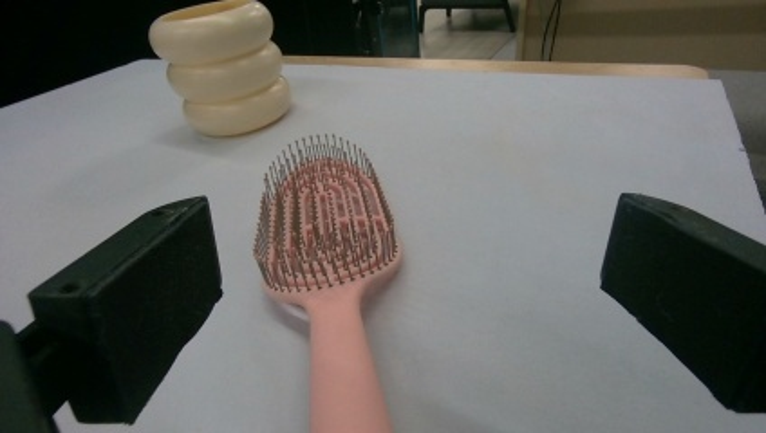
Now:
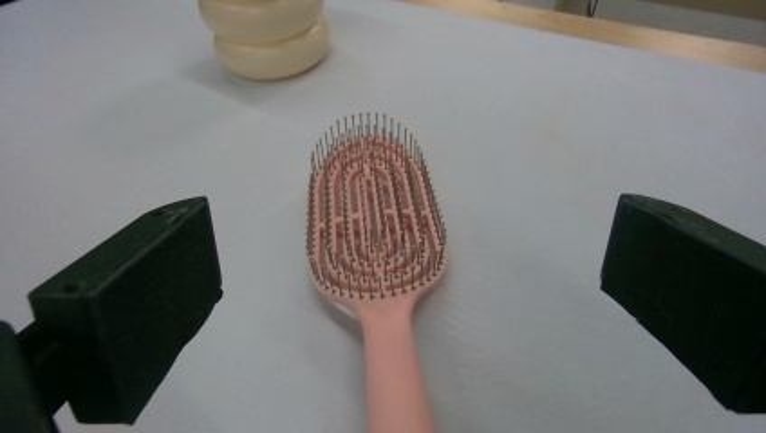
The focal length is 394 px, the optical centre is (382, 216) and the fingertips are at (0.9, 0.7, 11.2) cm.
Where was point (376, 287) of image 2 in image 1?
[324, 280]
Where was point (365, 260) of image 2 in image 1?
[316, 260]
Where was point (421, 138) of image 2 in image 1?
[375, 159]
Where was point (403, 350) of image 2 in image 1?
[349, 330]
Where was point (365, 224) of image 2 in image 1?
[318, 232]
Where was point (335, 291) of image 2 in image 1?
[283, 290]
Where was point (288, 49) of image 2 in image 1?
[250, 105]
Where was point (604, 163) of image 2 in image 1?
[558, 166]
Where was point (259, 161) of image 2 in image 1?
[219, 198]
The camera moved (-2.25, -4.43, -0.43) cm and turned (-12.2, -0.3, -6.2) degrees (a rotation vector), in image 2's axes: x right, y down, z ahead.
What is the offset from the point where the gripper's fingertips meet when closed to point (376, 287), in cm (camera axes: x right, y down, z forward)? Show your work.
Same point in image 1: (324, 280)
Lens distortion: small
Corrected for the turn = (324, 280) rotated by (12.2, 0.3, 6.2) degrees = (325, 189)
Disparity in y = 189 - 287 = -98 px
Pixels from centre = 189 - 216 = -27 px
Depth = (focal length × move down - pixels from centre × move ahead) / disparity = (394 × (-4.43) - (-27) × (-0.43)) / (-98) = (-1745.42 - 11.61) / (-98) = -1757.03 / (-98) = 17.9 cm
Right of the camera = (x - centre x) × depth / focal length = (376 - 382) × 17.9 / 394 = -0.3 cm
Down from the camera = (y - centre y) × depth / focal length = (287 - 216) × 17.9 / 394 = 3.2 cm
From the fingertips = (right, down, depth) - fingertips = (-0.3, 3.2, 17.9) - (0.9, 0.7, 11.2) = (-1.2, 2.5, 6.7) cm
Between the fingers? no
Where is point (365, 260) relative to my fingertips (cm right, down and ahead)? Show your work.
Same point in image 1: (316, 260)
Lens distortion: small
Corrected for the turn = (316, 260) rotated by (12.2, 0.3, 6.2) degrees = (318, 169)
Disparity in y = 169 - 260 = -91 px
Pixels from centre = 169 - 216 = -47 px
Depth = (focal length × move down - pixels from centre × move ahead) / disparity = (394 × (-4.43) - (-47) × (-0.43)) / (-91) = (-1745.42 - 20.21) / (-91) = -1765.63 / (-91) = 19.4 cm
Right of the camera = (x - centre x) × depth / focal length = (365 - 382) × 19.4 / 394 = -0.8 cm
Down from the camera = (y - centre y) × depth / focal length = (260 - 216) × 19.4 / 394 = 2.2 cm
From the fingertips = (right, down, depth) - fingertips = (-0.8, 2.2, 19.4) - (0.9, 0.7, 11.2) = (-1.7, 1.5, 8.2) cm
Between the fingers? no
